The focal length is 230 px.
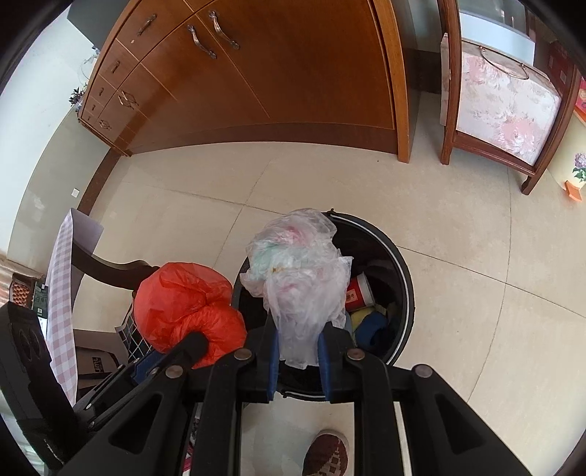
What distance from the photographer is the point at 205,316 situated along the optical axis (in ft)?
0.475

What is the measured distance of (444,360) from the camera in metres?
0.356

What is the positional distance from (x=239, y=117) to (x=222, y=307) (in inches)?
28.71

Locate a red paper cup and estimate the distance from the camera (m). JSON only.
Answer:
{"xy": [357, 293], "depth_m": 0.389}

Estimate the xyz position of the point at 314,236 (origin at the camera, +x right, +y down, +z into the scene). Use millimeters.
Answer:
(10, -9, 120)

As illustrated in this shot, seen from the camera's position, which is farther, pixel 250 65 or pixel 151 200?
pixel 151 200

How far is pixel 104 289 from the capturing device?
3.160 feet

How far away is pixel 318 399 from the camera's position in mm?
218

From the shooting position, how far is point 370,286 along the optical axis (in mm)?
402

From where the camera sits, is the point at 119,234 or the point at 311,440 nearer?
the point at 311,440

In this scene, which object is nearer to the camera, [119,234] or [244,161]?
[244,161]

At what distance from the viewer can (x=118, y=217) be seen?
1.186 meters

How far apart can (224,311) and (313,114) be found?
0.581m

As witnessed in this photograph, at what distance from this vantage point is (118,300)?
85.8 cm

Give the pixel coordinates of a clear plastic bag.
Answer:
[300, 271]

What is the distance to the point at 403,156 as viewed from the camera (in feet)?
1.698

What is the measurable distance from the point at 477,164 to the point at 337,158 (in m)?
0.429

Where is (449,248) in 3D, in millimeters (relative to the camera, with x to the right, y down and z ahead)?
(351, -8, 427)

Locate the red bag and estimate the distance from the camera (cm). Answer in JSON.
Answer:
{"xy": [183, 304], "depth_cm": 14.3}

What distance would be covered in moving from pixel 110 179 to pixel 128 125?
1.211 meters
